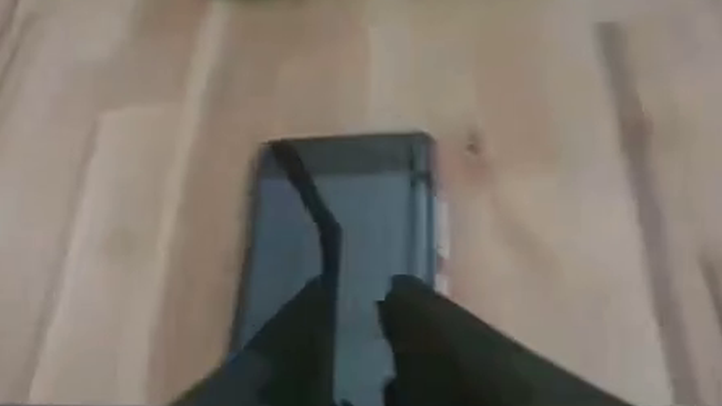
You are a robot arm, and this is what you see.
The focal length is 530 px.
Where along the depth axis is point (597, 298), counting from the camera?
17.9 centimetres.
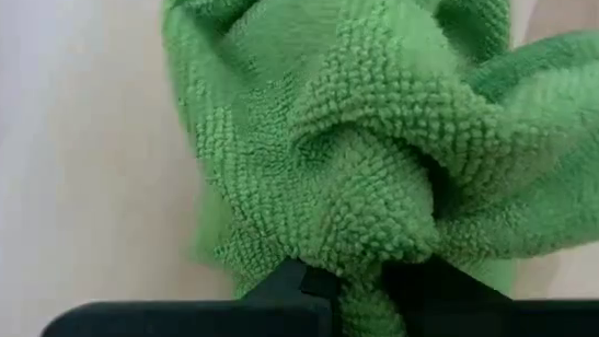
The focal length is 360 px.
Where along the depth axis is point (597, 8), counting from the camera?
14.3 centimetres.
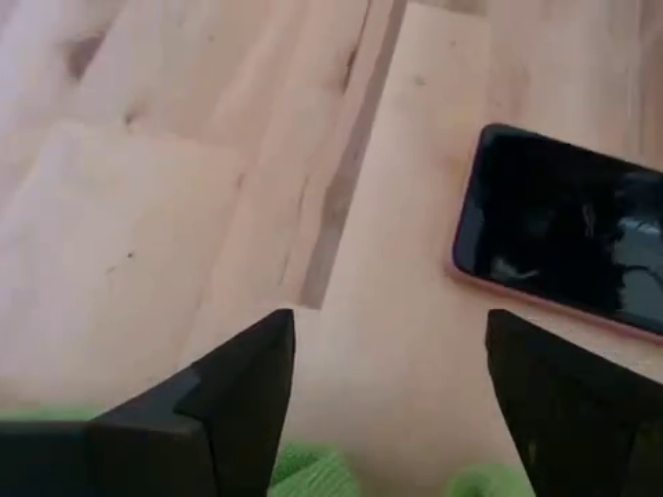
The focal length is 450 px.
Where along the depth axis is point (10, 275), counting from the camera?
17.0 centimetres.
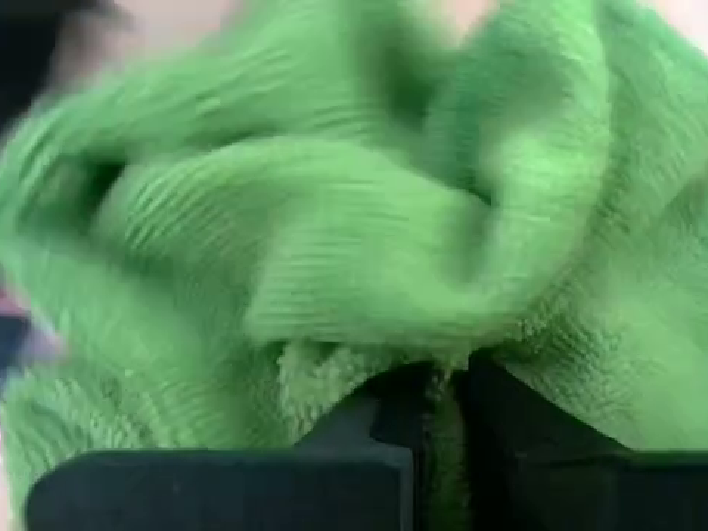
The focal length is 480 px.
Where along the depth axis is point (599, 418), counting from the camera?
9.0 centimetres.
